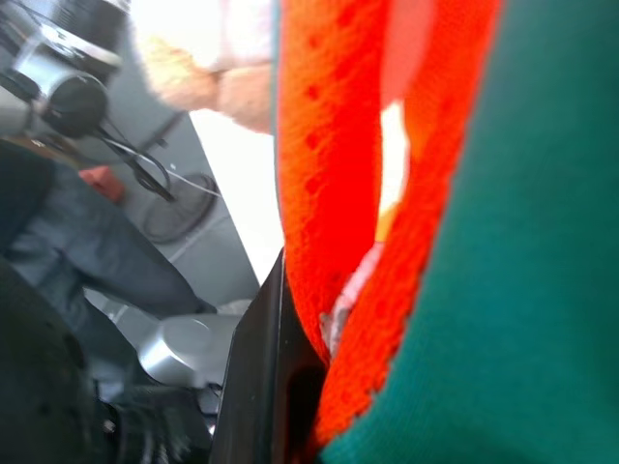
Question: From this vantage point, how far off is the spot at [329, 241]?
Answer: 6.1 centimeters

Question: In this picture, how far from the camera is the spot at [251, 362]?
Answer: 6.3 centimeters

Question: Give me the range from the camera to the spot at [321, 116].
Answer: 5.6 centimeters

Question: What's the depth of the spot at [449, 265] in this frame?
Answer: 4.9 centimeters

